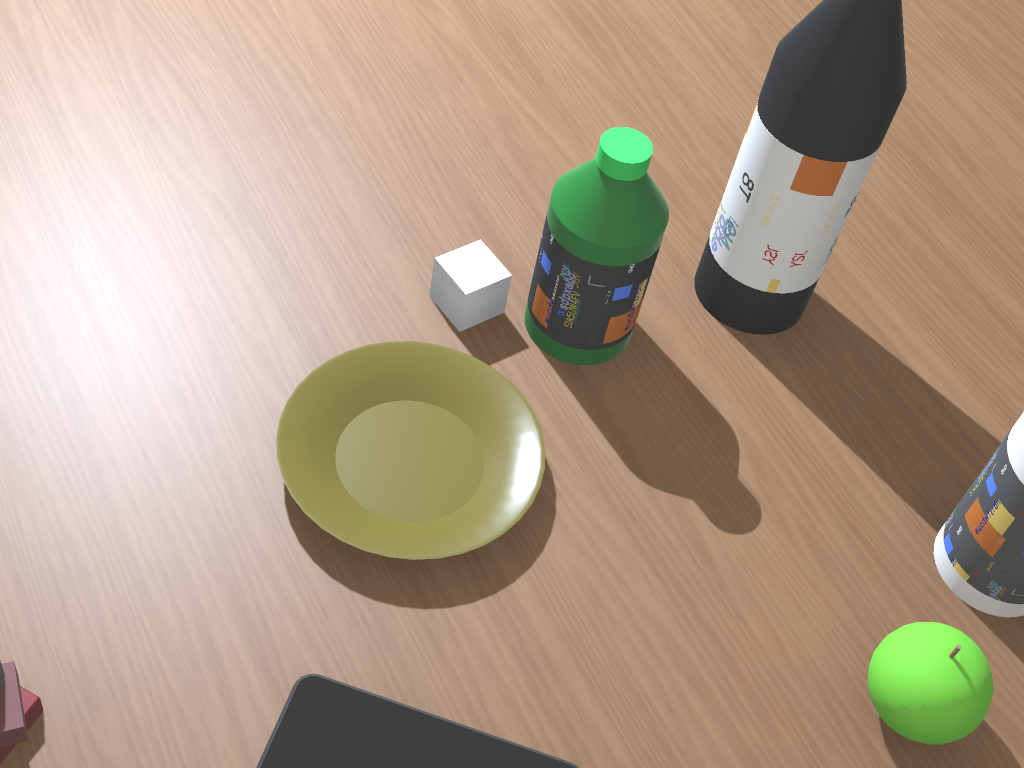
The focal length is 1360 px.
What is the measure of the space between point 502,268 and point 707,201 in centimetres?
19.5

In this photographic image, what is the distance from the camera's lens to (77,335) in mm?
805

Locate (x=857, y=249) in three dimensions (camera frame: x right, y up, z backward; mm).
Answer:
(241, 94, -950)

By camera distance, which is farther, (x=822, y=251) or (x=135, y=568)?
(x=822, y=251)

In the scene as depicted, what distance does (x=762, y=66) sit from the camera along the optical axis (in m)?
1.068

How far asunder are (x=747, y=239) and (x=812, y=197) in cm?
5.5

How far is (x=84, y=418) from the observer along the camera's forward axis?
2.522ft

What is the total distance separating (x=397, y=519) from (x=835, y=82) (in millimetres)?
337

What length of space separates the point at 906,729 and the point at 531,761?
0.629 ft

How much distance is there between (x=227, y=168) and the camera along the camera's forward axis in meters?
0.911

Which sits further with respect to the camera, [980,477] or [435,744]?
[980,477]

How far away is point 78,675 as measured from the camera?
0.672 meters

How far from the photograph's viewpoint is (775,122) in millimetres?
771

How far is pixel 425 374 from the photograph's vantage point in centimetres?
80.9

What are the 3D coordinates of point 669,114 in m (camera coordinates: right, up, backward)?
(0.117, 0.201, -1.014)

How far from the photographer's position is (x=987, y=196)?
1.007 meters

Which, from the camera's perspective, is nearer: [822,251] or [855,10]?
[855,10]
